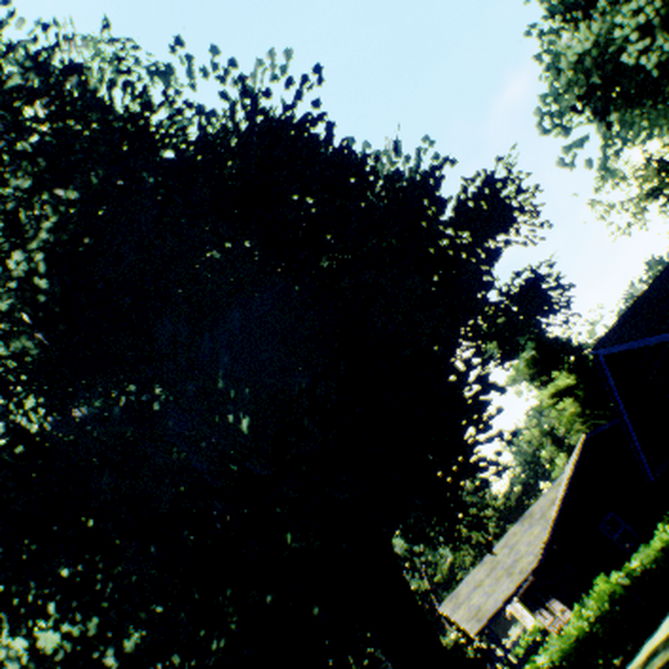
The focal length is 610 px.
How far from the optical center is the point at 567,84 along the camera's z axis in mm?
21268

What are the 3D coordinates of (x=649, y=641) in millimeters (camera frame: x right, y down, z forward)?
(11449, 11073, 21873)

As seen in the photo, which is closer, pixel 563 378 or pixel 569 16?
pixel 569 16

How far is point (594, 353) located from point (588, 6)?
17145mm

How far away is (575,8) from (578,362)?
2907 centimetres

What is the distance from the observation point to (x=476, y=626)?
1073 inches

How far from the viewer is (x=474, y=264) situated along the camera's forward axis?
2263 centimetres

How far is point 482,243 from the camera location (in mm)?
24096

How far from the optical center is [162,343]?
8.84 meters

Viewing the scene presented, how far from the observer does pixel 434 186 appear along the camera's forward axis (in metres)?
19.8

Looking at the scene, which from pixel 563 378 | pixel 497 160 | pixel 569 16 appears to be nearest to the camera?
pixel 497 160

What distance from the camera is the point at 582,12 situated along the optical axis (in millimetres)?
22036

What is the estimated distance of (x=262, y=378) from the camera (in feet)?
39.5

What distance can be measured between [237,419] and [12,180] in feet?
17.2

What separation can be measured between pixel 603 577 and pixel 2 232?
2526 centimetres

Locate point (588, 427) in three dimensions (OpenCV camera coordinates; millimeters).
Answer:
(18592, 6668, 43684)

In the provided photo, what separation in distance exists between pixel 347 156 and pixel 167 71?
21.1 feet

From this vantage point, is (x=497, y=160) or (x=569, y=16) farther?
(x=569, y=16)

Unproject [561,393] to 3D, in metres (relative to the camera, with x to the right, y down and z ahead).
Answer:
(16.91, 4.25, 44.34)

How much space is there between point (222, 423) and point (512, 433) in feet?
20.7

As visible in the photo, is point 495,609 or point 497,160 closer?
point 497,160

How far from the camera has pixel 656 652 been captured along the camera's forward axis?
19.7m

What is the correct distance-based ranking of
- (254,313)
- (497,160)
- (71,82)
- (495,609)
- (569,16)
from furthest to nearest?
(495,609) > (569,16) > (497,160) > (71,82) > (254,313)
